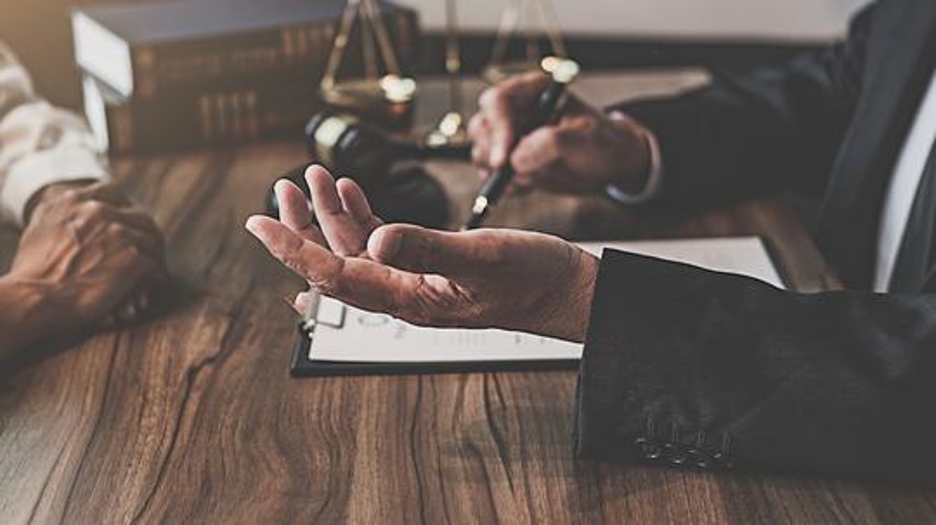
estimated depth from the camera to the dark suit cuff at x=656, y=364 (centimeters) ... 121.7
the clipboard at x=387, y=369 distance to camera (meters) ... 1.312
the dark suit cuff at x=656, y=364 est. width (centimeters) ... 11.5
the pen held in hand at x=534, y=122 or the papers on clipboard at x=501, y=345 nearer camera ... papers on clipboard
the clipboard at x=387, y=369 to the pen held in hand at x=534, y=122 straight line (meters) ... 0.343
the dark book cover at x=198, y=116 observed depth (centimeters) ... 171.7
